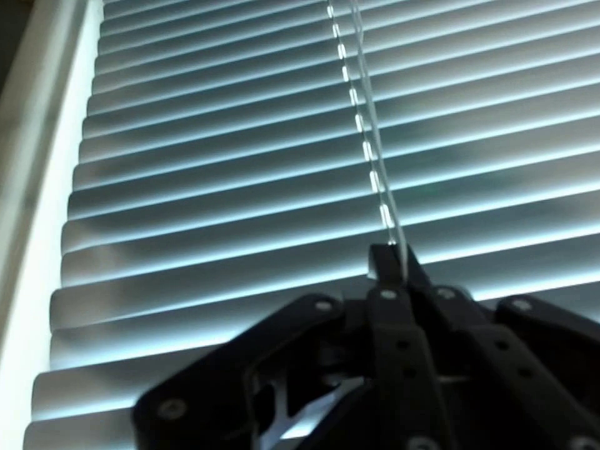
Operator: Estimate how far from the lens point (165, 120) is. I need it in mm. Leave out the unit.
Robot: 332
Operator: camera to point (163, 384) longer than camera to point (20, 292)?
Robot: no
Operator: So how far away from us is point (364, 249) in this picture? I need it in mm. Leave out the unit.
Robot: 239
Operator: Is the camera more than 430 millimeters away from point (48, 306)?
Robot: no
Operator: From where this photo was taken, how far away is point (157, 262)? I need it in mm. Leave out the unit.
Robot: 263
Operator: Give me the depth of point (449, 116). I need it in mm. Leave out the unit.
Robot: 275
